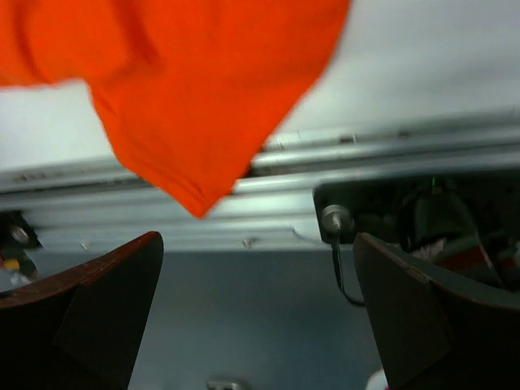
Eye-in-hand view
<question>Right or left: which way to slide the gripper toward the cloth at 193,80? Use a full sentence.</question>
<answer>The cloth at 193,80 lies to the gripper's left.</answer>
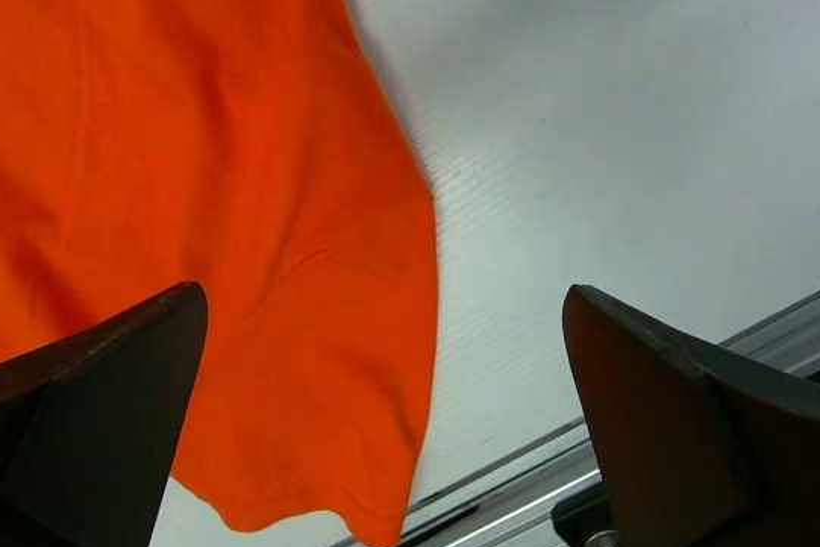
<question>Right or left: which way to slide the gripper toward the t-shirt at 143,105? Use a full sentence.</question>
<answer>The t-shirt at 143,105 lies to the gripper's left.</answer>
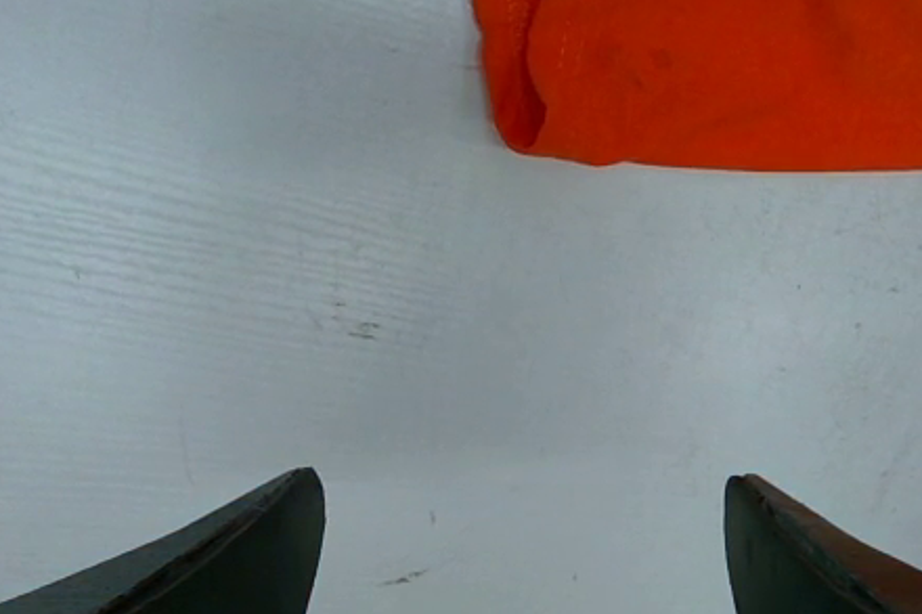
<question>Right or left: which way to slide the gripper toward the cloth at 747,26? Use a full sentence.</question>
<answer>The cloth at 747,26 lies to the gripper's right.</answer>
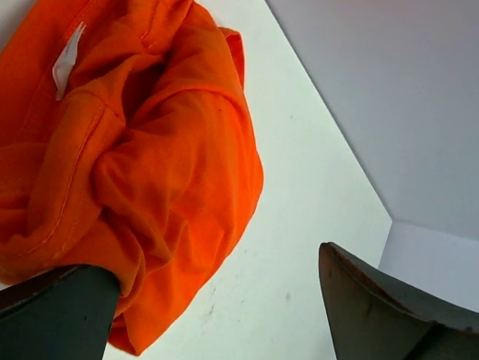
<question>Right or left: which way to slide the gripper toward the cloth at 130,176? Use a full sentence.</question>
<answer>The cloth at 130,176 lies to the gripper's left.</answer>
